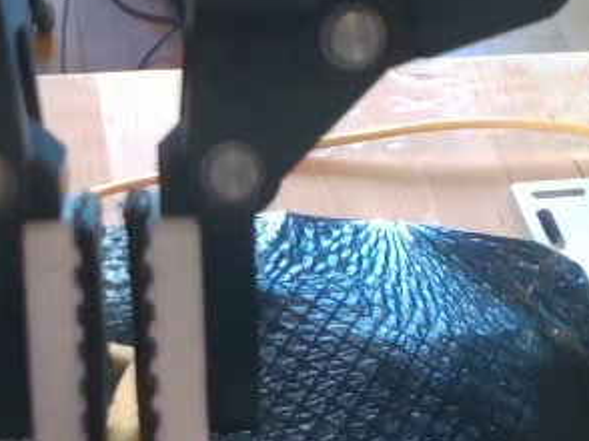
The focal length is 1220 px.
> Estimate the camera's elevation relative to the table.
443 mm.
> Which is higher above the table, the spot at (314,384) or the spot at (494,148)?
The spot at (314,384).
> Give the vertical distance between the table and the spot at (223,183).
341 mm.
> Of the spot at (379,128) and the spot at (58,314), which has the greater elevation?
The spot at (58,314).
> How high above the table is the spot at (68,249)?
334 mm.
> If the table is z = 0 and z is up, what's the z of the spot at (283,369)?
80 mm.
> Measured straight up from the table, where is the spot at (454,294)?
73 mm.
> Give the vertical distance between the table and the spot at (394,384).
78 mm.
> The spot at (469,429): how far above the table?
76 mm.
